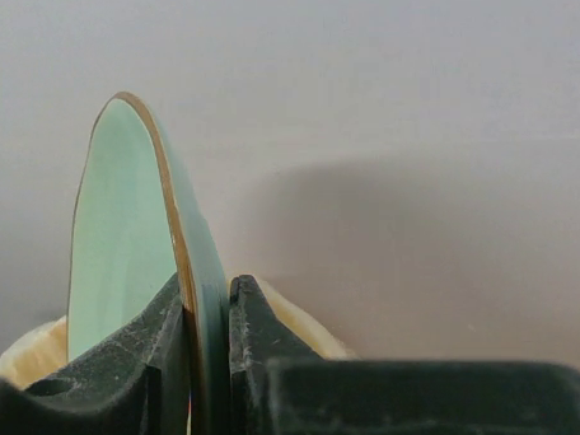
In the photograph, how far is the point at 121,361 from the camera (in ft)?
0.277

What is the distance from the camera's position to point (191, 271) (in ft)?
0.380

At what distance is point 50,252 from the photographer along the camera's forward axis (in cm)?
45.2

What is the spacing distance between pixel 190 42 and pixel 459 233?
16.5 centimetres

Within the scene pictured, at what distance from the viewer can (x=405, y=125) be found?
0.839ft

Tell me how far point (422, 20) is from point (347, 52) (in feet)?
0.110

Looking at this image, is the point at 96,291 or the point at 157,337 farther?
the point at 96,291

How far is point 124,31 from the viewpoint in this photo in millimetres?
265

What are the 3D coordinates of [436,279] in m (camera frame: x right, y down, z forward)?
(0.082, 0.035, 0.322)

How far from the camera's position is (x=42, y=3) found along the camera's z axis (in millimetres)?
269

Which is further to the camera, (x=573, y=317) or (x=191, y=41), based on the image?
(x=573, y=317)

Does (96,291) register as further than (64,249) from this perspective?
No

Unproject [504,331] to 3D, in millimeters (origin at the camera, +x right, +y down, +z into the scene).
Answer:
(124, 66, 335)

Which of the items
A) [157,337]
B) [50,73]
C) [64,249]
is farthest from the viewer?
[64,249]

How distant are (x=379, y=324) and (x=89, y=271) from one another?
7.86 inches

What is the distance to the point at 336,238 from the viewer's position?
32.4cm

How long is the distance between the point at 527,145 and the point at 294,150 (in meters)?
0.107

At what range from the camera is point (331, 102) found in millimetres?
259

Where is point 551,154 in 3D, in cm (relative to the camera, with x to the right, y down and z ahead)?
(10.9, -2.7, 24.3)

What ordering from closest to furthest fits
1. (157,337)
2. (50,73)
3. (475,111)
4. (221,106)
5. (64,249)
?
(157,337), (475,111), (221,106), (50,73), (64,249)

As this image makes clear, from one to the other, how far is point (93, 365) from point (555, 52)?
20.1 cm

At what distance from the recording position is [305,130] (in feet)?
0.903

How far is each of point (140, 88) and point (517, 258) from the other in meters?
0.214
